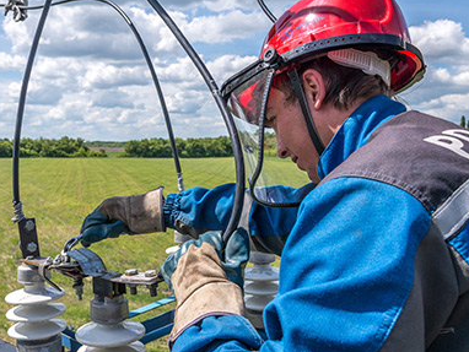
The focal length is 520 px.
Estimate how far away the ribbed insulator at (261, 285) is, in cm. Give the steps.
Opposite edges: (263, 252), (260, 330)
Physical span ≈ 37.5 cm
Span in the image = √((263 − 260)² + (330 − 252)²) = 78 px
Depth = focal length × physical span ÷ span in the image = 520 × 37.5 ÷ 78 = 250.0 cm
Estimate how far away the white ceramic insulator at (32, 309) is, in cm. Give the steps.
Opposite edges: (6, 312), (64, 311)
Physical span ≈ 22.2 cm
Span in the image = √((64 − 6)² + (312 − 311)²) = 58 px
Depth = focal length × physical span ÷ span in the image = 520 × 22.2 ÷ 58 = 199.0 cm
